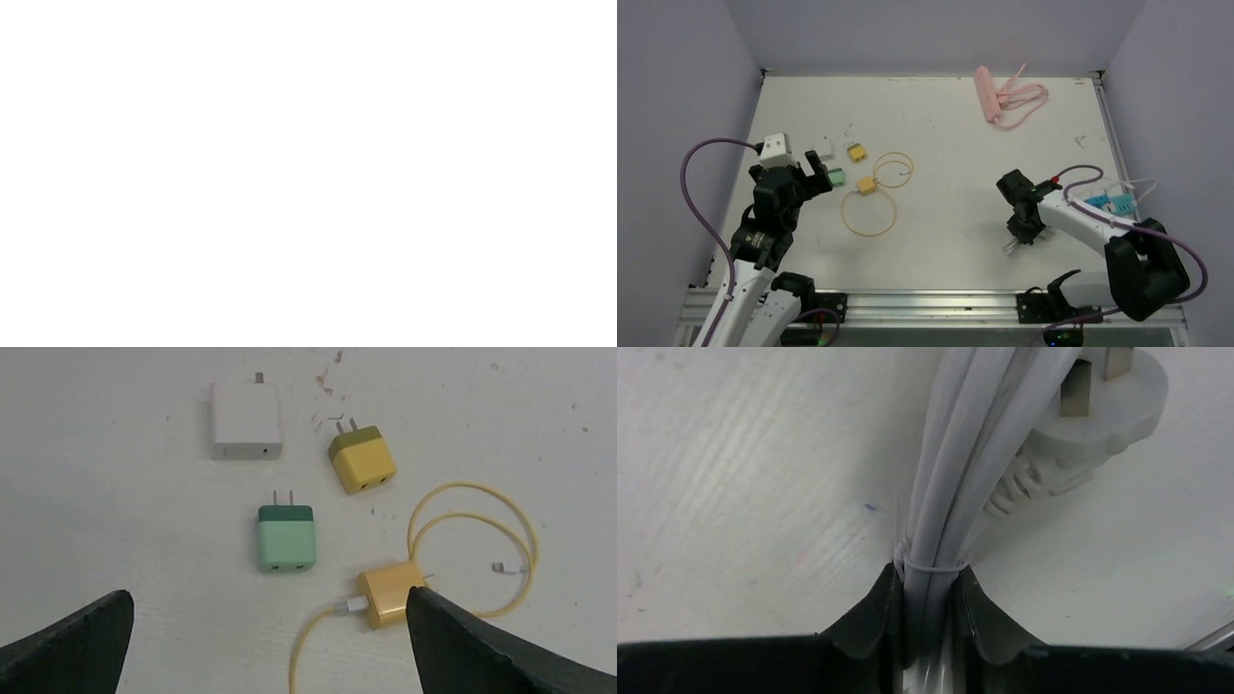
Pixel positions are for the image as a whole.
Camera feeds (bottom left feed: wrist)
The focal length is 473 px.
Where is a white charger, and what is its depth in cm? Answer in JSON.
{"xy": [247, 421], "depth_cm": 36.6}
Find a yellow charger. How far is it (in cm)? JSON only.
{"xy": [389, 592], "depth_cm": 34.0}
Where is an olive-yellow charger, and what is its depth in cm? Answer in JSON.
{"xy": [362, 456], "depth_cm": 37.4}
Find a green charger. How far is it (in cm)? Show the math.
Pixel: (287, 541)
Edges: (286, 504), (286, 571)
Size in pixels = 571 - 504 = 67 px
Real size ~ 4.8 cm
Depth = focal length * real size / size in pixels = 473 * 4.8 / 67 = 33.9 cm
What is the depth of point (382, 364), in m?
0.445
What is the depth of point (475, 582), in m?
0.383
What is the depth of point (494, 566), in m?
0.390
